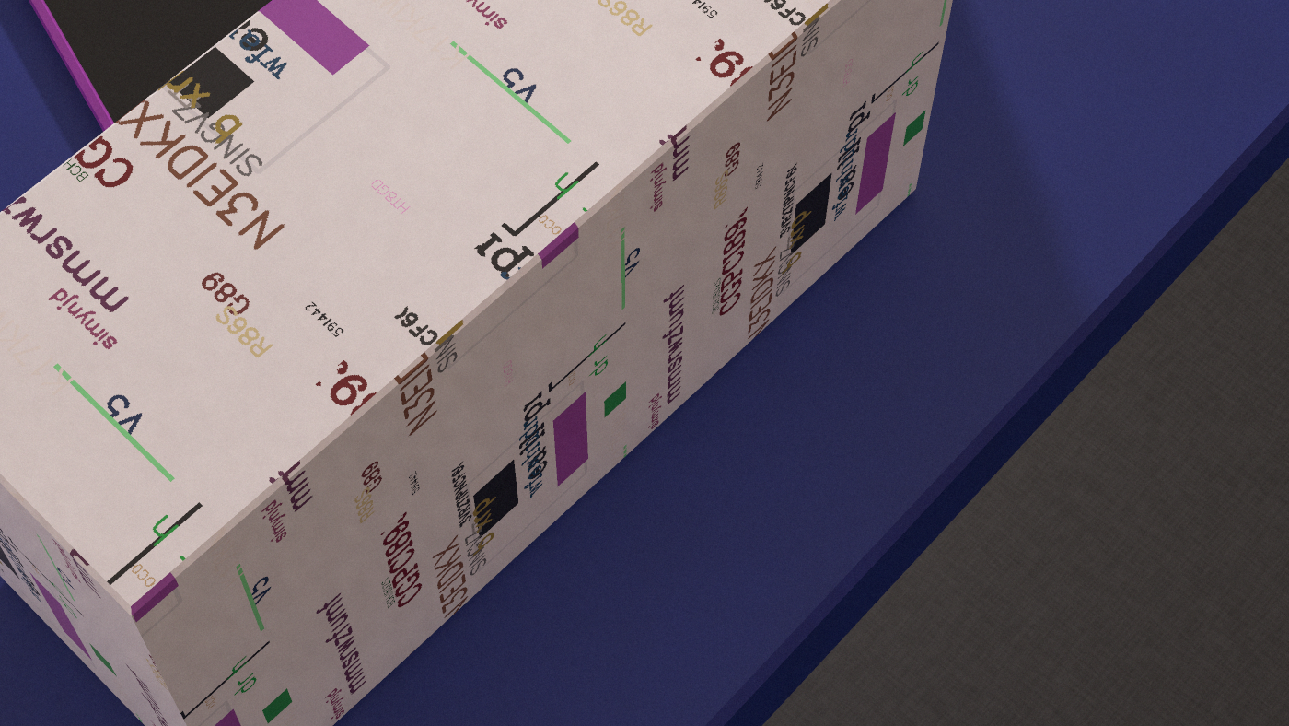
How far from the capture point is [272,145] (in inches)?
14.27

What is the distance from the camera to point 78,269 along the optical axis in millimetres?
353

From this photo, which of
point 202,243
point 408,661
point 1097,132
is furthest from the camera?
point 1097,132

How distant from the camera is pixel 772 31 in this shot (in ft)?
1.221

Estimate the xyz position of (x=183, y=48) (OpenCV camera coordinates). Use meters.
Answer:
(-0.090, -0.061, 0.475)

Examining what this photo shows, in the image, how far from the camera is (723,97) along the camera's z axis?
367 mm

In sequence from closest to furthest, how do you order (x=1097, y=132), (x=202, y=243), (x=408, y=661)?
(x=202, y=243) < (x=408, y=661) < (x=1097, y=132)

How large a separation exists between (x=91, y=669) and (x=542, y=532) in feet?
0.269

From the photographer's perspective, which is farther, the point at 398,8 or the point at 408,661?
the point at 408,661

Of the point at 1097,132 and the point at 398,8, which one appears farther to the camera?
the point at 1097,132

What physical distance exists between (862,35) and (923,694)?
782 mm

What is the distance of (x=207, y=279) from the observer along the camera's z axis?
1.155 feet

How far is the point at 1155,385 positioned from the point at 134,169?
91.7cm

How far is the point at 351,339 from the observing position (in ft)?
1.140

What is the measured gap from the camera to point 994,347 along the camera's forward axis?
17.89 inches

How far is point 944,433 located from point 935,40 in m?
0.073

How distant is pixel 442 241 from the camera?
35.5 cm

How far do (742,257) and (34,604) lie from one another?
136 mm

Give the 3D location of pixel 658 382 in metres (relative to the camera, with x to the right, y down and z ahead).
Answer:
(0.003, 0.004, 0.430)

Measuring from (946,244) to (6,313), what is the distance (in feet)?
0.620

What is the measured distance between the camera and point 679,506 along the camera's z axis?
43.9cm

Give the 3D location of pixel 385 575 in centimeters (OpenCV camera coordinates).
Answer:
(-4.2, 3.4, 39.1)
